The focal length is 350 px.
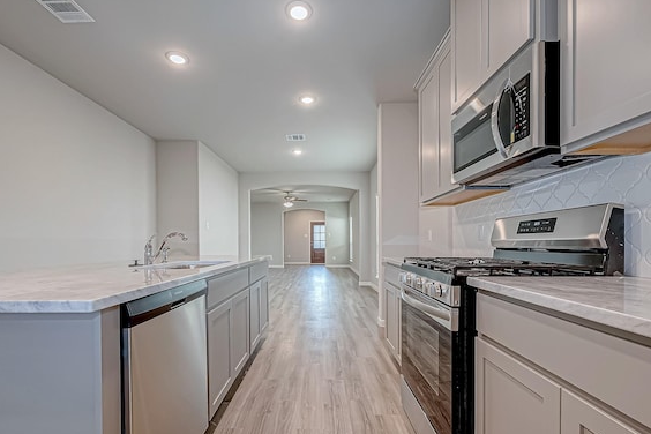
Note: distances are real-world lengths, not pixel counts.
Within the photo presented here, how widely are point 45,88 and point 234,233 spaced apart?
475cm

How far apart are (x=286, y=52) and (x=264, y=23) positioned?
0.39m

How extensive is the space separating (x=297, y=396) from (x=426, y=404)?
3.39 ft

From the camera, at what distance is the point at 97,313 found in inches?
40.5

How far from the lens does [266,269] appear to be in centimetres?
368

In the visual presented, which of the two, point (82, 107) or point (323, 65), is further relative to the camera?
point (82, 107)

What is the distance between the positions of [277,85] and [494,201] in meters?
2.14

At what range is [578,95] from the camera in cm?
118

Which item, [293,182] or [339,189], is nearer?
[293,182]

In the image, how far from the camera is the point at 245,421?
6.85 feet

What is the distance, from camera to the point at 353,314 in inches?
194

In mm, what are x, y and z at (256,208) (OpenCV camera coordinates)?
(-2612, -331, 13105)

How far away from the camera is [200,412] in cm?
174

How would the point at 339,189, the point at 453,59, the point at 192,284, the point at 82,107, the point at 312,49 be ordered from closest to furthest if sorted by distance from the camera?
the point at 192,284
the point at 453,59
the point at 312,49
the point at 82,107
the point at 339,189

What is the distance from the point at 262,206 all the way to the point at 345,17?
1112 centimetres

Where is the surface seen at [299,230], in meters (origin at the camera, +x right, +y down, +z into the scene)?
(-1.10, 0.55, 14.46)

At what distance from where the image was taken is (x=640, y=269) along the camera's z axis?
4.27 ft

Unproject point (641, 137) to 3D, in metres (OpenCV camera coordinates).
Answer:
(0.98, -0.25, 1.13)

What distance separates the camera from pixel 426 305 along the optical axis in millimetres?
1683

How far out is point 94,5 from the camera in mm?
2057

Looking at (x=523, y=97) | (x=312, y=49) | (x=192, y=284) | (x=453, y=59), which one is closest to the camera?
(x=523, y=97)

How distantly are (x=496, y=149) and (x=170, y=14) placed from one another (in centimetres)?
209

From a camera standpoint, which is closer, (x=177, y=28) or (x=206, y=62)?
(x=177, y=28)
